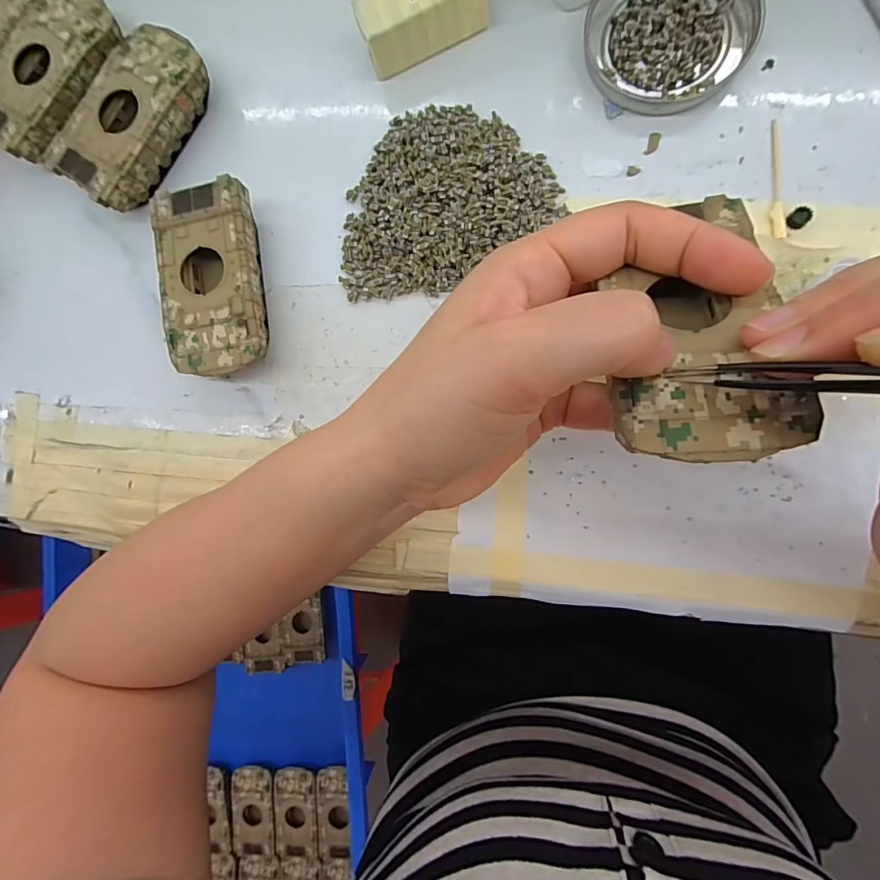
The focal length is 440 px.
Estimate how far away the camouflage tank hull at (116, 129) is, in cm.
24.9
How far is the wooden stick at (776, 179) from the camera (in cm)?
21.2
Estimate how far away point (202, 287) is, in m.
0.226
